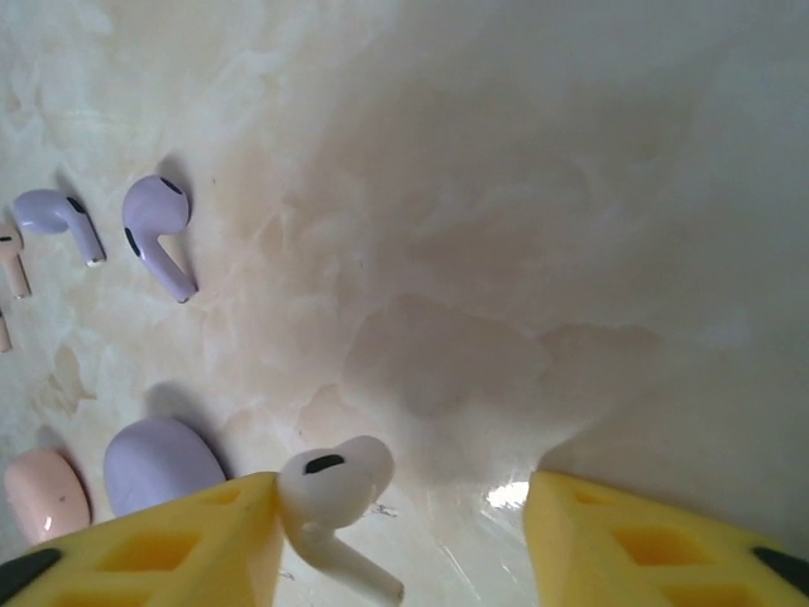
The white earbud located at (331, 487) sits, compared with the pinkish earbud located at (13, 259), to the right in the photo.
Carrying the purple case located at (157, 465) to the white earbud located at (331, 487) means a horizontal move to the right in the frame.
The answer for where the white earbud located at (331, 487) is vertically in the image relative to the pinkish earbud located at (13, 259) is down.
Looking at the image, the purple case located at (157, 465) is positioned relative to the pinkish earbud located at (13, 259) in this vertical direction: down.
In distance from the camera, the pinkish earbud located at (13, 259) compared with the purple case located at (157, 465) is farther.
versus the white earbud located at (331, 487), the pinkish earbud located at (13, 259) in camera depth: farther
